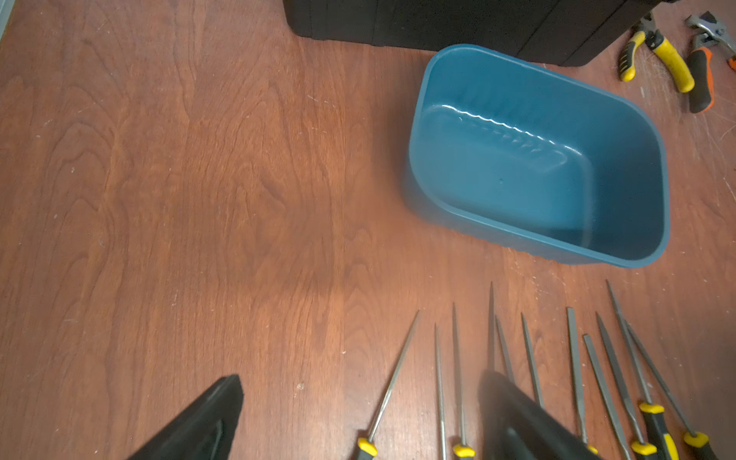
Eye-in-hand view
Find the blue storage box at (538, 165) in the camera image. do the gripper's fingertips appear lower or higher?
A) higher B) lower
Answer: B
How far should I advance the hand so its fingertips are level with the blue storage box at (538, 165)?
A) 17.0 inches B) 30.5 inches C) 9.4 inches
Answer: C
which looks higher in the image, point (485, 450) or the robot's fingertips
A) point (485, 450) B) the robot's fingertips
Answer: B
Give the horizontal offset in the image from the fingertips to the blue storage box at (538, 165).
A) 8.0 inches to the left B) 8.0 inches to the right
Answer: B
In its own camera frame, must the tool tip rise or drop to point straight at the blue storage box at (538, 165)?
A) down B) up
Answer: B
